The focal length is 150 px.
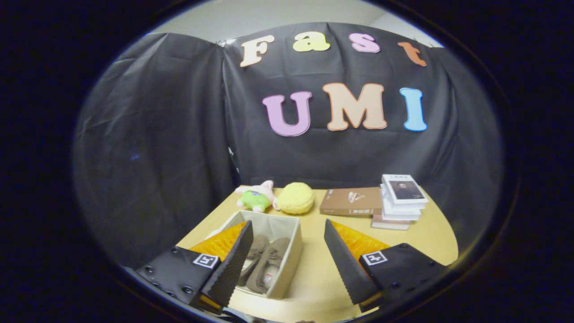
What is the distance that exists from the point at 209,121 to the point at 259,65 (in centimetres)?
56.2

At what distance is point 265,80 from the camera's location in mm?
803

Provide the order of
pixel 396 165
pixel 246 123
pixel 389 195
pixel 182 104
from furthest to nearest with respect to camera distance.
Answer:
pixel 246 123 → pixel 396 165 → pixel 182 104 → pixel 389 195

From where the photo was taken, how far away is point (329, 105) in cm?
75.8

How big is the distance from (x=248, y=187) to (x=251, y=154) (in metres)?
0.436

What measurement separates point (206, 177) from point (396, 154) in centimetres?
117.9

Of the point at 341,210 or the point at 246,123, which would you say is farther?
the point at 246,123

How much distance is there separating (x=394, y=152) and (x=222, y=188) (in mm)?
1159

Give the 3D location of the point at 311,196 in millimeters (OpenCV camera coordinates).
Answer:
(90, 142, 605)

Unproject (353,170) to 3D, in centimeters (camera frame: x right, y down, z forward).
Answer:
(39.2, 2.5, 86.5)

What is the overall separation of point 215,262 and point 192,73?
3.575 feet

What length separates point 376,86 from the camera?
61.4 centimetres

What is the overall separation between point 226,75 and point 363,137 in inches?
43.74

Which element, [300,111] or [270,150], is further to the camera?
[270,150]

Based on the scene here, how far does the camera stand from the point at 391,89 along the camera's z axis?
58.7cm

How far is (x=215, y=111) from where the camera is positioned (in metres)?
0.861

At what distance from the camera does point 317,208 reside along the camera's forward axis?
0.629 metres

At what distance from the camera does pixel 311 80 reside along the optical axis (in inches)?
28.45

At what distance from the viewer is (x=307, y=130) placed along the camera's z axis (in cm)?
86.6

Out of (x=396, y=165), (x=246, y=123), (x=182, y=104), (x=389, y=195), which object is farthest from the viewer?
(x=246, y=123)

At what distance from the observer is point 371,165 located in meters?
0.813

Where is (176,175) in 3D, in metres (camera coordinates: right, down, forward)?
(-0.587, 0.049, 0.591)

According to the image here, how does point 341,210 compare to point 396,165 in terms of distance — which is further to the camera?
point 396,165
